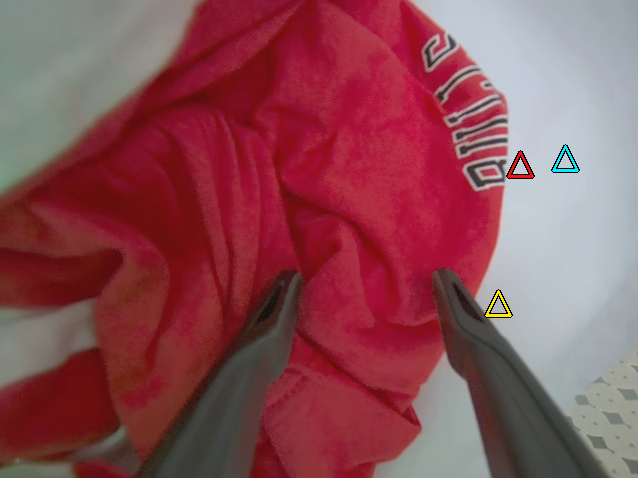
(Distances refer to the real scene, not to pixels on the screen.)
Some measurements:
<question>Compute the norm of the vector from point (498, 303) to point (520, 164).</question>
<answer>about 59 millimeters</answer>
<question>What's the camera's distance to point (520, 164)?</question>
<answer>about 126 millimeters</answer>
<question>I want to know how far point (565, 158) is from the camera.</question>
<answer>about 125 millimeters</answer>
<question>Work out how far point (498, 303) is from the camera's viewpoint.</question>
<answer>about 130 millimeters</answer>
